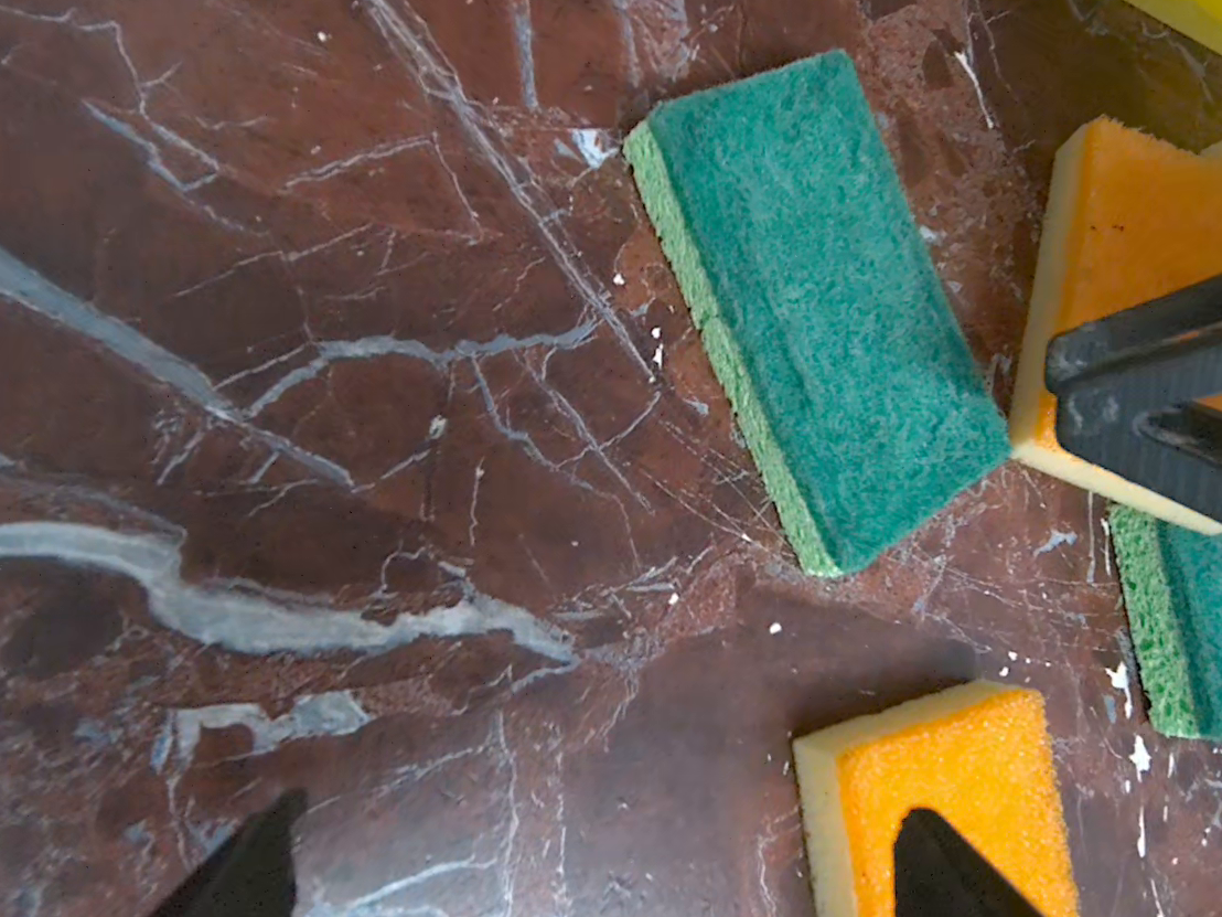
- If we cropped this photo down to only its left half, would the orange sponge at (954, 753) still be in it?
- no
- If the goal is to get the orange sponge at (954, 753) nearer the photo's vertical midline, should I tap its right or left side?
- right
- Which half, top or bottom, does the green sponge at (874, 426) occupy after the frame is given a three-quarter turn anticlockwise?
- bottom
